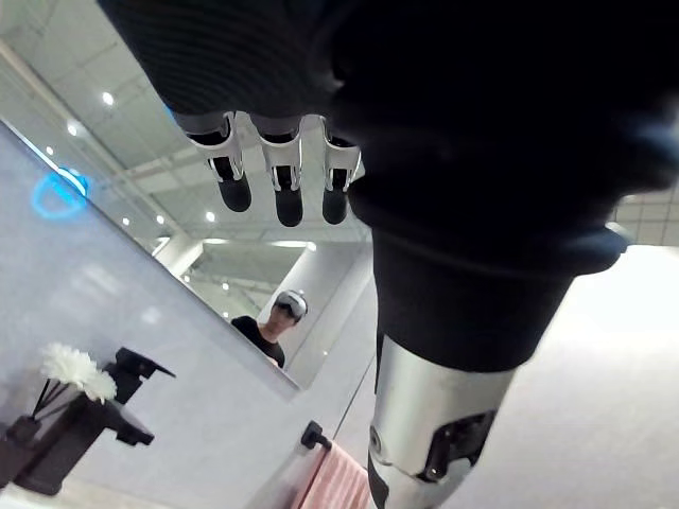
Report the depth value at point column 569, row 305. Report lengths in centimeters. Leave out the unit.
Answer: 114.5
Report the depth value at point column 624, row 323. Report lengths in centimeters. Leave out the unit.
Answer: 101.8
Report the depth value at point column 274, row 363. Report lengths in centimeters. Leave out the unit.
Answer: 79.4
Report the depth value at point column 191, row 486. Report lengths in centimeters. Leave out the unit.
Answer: 66.5
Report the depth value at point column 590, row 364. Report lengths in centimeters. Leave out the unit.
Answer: 98.8
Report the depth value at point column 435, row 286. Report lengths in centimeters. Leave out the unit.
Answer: 6.1
